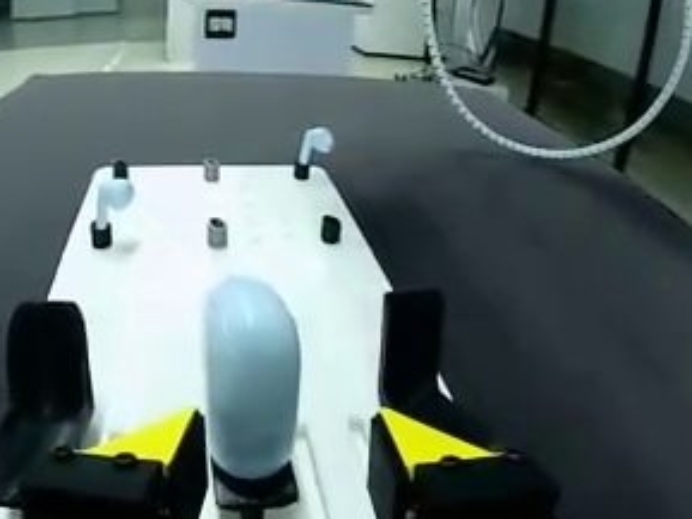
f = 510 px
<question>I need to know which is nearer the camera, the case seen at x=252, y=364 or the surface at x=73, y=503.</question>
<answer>the surface at x=73, y=503</answer>
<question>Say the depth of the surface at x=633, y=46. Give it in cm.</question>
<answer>237.0 centimeters</answer>
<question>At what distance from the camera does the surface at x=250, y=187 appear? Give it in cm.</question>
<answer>31.1 centimeters</answer>
